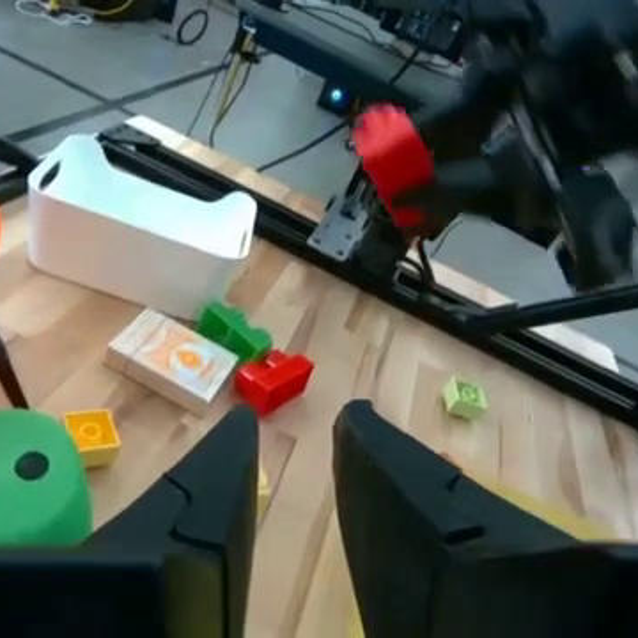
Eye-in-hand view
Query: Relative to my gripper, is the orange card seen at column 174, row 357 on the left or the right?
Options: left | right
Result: left
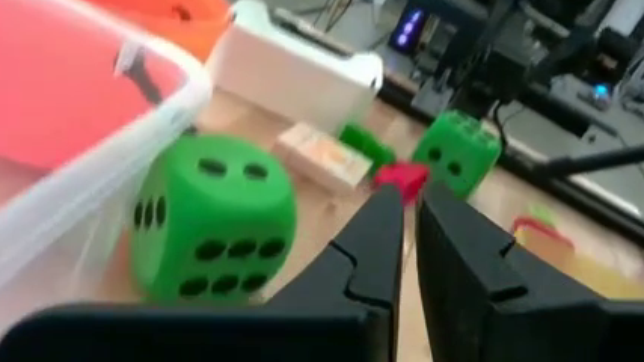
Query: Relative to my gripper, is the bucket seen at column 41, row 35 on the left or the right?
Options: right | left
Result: left
